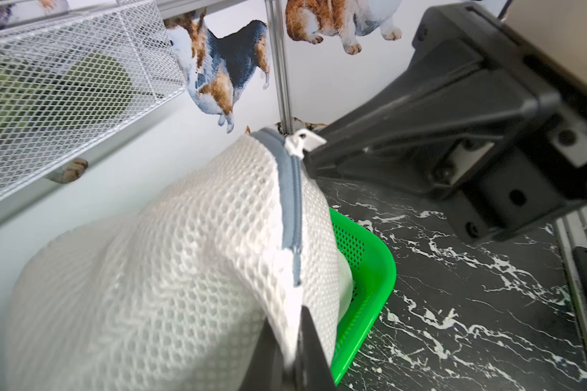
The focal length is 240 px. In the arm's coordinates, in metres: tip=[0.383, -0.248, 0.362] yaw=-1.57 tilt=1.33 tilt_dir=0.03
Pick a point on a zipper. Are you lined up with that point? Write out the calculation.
Zipper: pixel (291, 203)
Going straight down, the gripper lands at: (290, 318)
Gap right in the picture ~ 0.004 m
Gap up in the picture ~ 0.026 m
Picture right, in the arm's axes = (cos(yaw), sin(yaw)) = (cos(-1.57), sin(-1.57)) = (0.001, -1.000)
Picture up, in the arm's axes = (-sin(yaw), cos(yaw)) = (1.000, 0.001)
Move = gap right * picture right + gap up * picture up = 0.004 * (0.001, -1.000) + 0.026 * (1.000, 0.001) = (0.026, -0.004) m
Goal = tip + move = (0.383, -0.248) + (0.026, -0.004) = (0.409, -0.252) m
Distance to move = sqrt(0.026**2 + (-0.004)**2) = 0.026 m
Lined up (within 0.02 m)? 0.026 >= 0.02, so no
